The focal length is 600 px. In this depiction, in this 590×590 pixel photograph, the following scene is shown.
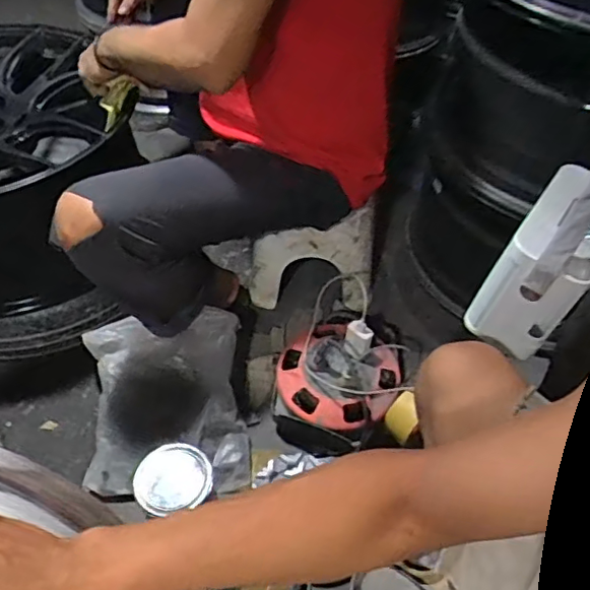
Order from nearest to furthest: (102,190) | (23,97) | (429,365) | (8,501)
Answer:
(8,501) → (429,365) → (102,190) → (23,97)

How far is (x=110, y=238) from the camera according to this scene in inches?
28.72

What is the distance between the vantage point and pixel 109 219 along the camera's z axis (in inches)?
28.47

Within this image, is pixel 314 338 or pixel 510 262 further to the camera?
pixel 314 338

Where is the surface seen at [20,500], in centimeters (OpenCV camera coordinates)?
(-20.9, 15.6, 46.5)

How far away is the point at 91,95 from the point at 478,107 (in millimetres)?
588

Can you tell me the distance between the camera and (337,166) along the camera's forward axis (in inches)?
34.82

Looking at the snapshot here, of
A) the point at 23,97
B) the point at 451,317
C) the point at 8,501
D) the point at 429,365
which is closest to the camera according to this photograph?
the point at 8,501

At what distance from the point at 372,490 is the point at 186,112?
0.96 meters

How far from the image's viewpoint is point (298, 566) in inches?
16.28

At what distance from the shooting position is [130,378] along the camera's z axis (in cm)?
94.9

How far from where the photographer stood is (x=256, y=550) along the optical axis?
40.3 centimetres

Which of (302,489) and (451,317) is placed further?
(451,317)

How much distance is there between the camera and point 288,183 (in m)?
0.84

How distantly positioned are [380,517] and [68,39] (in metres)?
0.97

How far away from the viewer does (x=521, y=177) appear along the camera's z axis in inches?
33.72

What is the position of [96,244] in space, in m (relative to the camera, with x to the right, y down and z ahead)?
(-0.242, -0.062, 0.736)

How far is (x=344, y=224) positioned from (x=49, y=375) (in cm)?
58.2

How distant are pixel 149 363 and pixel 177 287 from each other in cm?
13.5

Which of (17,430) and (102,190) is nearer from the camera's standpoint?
(102,190)

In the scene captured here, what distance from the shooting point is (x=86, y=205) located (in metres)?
0.72

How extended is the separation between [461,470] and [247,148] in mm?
617

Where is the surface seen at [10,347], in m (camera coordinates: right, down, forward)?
(-0.474, 0.088, 1.013)
